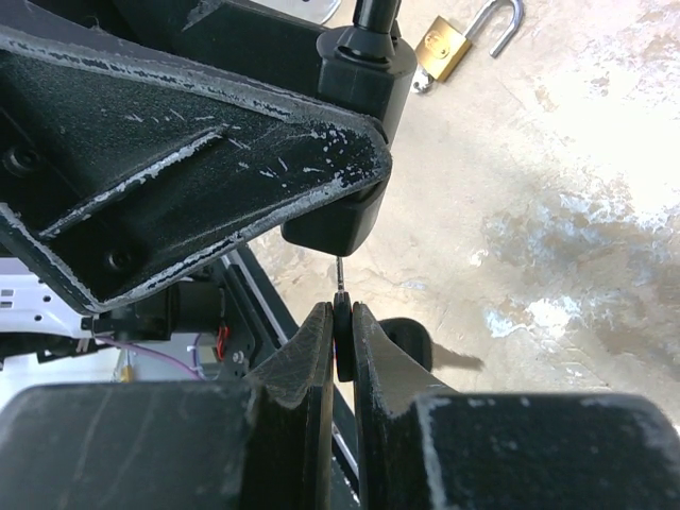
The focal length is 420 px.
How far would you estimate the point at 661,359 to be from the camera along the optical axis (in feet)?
0.61

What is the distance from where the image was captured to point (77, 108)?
0.285 feet

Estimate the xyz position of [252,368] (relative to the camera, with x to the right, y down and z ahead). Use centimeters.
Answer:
(-10.5, 11.6, 45.5)

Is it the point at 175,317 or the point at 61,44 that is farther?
the point at 175,317

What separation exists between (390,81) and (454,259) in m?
0.20

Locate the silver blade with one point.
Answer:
[339, 273]

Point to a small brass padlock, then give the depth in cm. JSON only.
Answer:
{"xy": [446, 45], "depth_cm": 28.3}

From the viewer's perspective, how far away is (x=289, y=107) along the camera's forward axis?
0.272ft

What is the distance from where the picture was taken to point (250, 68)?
139 millimetres

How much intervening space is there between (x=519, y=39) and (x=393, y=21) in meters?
0.21

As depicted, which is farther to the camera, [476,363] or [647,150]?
[476,363]

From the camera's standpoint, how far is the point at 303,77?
0.14 m

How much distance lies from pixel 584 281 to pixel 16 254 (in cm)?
23.0

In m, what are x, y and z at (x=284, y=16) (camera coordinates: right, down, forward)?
(-0.021, -0.079, 0.133)

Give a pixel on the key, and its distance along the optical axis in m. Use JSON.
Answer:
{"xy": [342, 338], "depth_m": 0.125}

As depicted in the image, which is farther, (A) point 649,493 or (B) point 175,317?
(B) point 175,317

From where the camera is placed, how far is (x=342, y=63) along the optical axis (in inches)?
3.31

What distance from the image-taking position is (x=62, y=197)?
0.10 m

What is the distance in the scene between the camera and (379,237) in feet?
1.09

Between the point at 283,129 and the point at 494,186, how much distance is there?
20.1 centimetres
